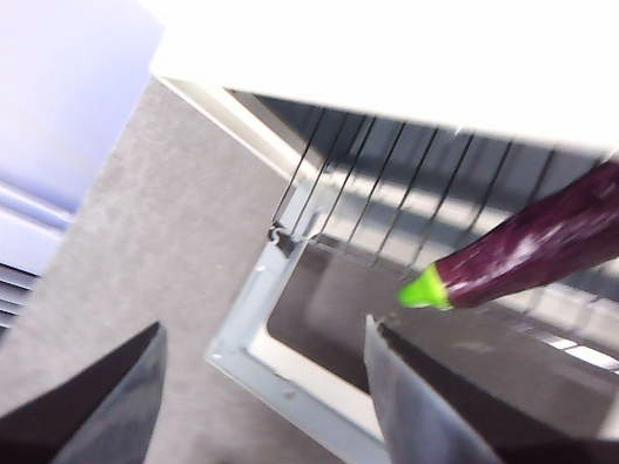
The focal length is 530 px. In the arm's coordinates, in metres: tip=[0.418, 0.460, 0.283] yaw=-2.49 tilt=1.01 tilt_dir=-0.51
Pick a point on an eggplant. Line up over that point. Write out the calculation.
Eggplant: at (544, 240)
Where the gripper would land: (493, 455)
Error right in the image ≈ 0.062 m
Error up in the image ≈ 0.073 m
Image right, in the arm's axes = (cos(yaw), sin(yaw)) = (cos(-2.49), sin(-2.49)) = (-0.795, -0.606)
Image up, in the arm's axes = (-sin(yaw), cos(yaw)) = (0.606, -0.795)
Move = error right * image right + error up * image up = 0.062 * (-0.795, -0.606) + 0.073 * (0.606, -0.795) = (-0.005, -0.096) m
Goal = tip + move = (0.418, 0.460) + (-0.005, -0.096) = (0.413, 0.364) m
Length of the move = sqrt((-0.005)^2 + (-0.096)^2) = 0.096 m
Lined up before the move (within 0.02 m)? 0.096 >= 0.02, so no
